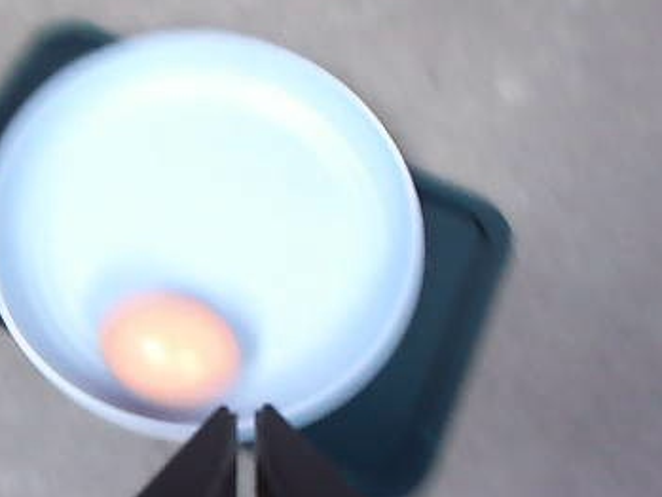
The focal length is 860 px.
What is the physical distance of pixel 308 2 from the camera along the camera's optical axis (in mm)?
484

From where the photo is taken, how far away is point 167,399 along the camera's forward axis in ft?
1.142

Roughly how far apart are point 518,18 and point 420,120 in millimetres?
95

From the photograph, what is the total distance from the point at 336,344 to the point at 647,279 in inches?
6.54

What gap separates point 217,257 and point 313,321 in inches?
2.18

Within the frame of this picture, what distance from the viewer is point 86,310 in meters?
0.381

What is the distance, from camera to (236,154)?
0.425 m

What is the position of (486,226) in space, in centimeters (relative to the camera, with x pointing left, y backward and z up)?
(-7.6, -43.4, 1.1)

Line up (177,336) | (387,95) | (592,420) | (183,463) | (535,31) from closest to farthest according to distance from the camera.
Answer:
(183,463)
(177,336)
(592,420)
(387,95)
(535,31)

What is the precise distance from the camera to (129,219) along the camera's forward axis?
404mm

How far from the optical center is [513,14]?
1.651 ft

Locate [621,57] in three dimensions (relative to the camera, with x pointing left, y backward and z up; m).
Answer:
(-0.162, -0.502, 0.108)

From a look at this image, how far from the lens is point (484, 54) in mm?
488

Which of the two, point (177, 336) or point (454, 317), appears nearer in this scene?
point (177, 336)

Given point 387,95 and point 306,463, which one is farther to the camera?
point 387,95

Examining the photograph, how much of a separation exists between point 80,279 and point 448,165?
19.7cm

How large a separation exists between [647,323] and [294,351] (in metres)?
0.175

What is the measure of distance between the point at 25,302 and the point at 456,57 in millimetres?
268

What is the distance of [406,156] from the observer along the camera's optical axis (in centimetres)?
45.3

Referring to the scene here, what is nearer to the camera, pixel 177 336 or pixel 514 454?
pixel 177 336

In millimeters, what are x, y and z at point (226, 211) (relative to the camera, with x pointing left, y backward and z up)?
(51, -415, 18)

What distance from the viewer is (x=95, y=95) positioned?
408mm

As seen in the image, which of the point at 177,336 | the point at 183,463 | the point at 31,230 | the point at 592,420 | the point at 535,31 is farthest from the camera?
the point at 535,31
